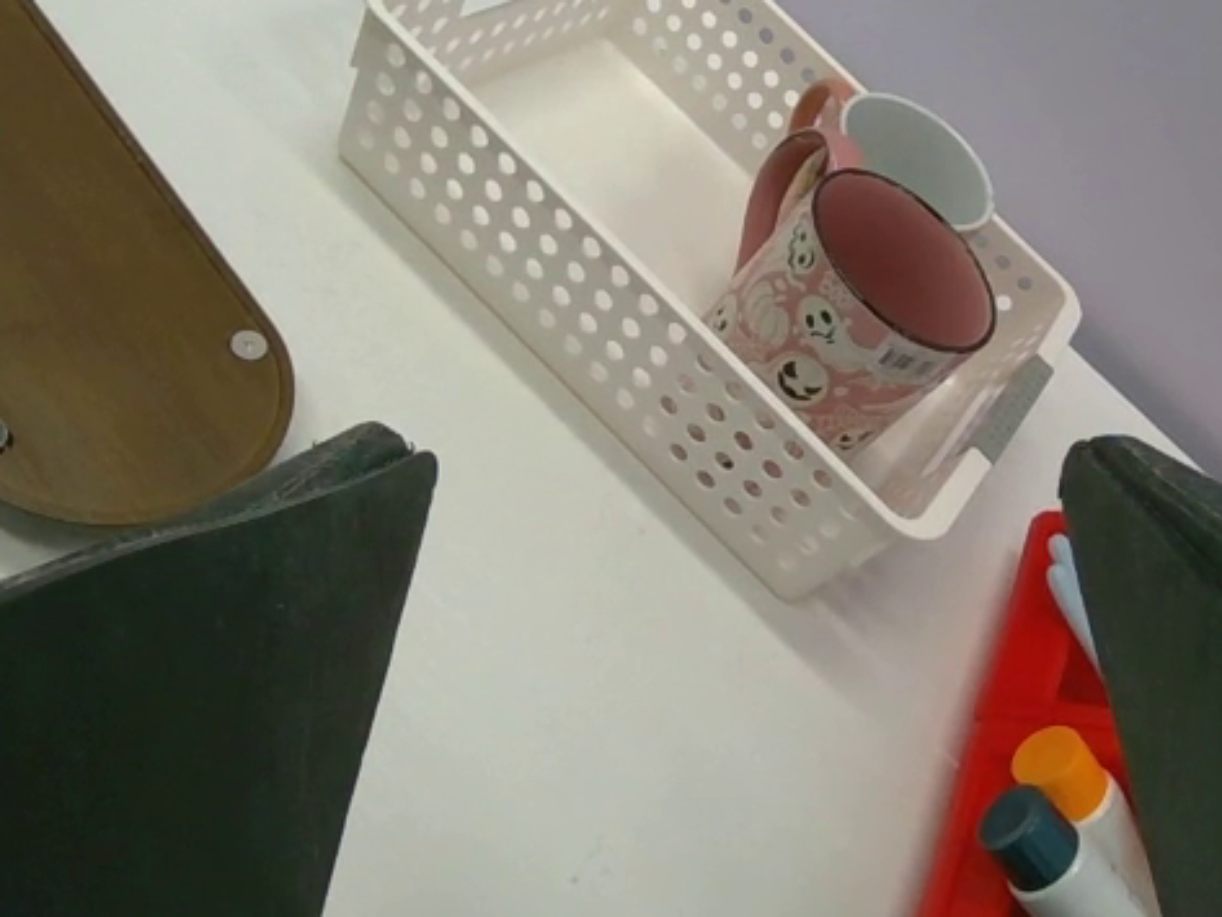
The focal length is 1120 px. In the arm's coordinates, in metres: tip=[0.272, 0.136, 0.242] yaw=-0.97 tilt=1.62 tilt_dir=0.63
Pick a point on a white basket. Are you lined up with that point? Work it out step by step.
White basket: pixel (567, 114)
Where the gripper would land if lowered straight down: (314, 910)
Offset right in the picture ≈ 0.023 m
Offset up in the picture ≈ 0.361 m
Picture right, in the arm's axes = (cos(yaw), sin(yaw)) = (cos(-0.97), sin(-0.97)) = (0.565, -0.825)
Picture up, in the arm's axes = (-sin(yaw), cos(yaw)) = (0.825, 0.565)
Move = offset right × picture right + offset up × picture up = 0.023 × (0.565, -0.825) + 0.361 × (0.825, 0.565) = (0.311, 0.185) m
Goal = tip + move = (0.272, 0.136) + (0.311, 0.185) = (0.583, 0.321) m
Distance to move = √(0.311² + 0.185²) = 0.362 m
Lined up (within 0.02 m)? 0.362 ≥ 0.02, so no
